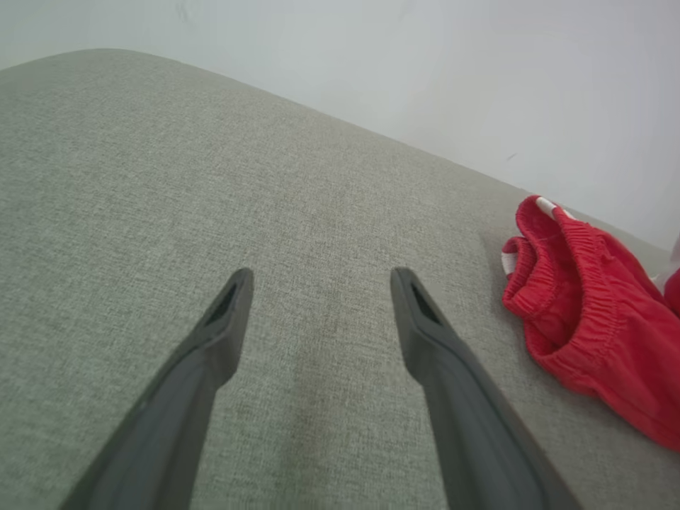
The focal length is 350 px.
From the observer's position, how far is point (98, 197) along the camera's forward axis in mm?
168

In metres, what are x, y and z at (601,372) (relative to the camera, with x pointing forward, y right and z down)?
(0.168, 0.127, 0.057)

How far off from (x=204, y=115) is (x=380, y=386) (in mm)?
240

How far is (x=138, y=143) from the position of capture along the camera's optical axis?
0.691 feet

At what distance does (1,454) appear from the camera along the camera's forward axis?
91mm

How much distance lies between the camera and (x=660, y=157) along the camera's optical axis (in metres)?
0.58

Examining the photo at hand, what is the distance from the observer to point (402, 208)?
0.26 metres

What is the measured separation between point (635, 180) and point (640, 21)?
0.816 ft

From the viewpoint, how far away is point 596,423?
0.18 meters

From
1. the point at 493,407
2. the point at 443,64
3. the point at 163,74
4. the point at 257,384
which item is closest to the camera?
the point at 493,407

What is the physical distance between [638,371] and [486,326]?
71 millimetres

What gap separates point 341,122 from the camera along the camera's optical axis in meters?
0.34

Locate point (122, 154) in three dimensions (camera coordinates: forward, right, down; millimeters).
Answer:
(198, -132, -61)

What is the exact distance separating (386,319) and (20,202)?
18.9 centimetres

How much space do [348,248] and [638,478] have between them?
0.623ft

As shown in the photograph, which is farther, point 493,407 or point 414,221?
point 414,221

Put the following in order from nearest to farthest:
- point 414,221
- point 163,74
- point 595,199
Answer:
point 414,221
point 163,74
point 595,199

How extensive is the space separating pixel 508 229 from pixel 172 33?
53.8 centimetres

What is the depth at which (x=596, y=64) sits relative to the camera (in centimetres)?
51.1

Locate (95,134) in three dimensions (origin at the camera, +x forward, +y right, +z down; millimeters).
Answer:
(204, -154, -76)

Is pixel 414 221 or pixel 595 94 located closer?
pixel 414 221

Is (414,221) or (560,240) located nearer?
(560,240)

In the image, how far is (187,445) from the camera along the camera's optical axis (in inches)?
2.44
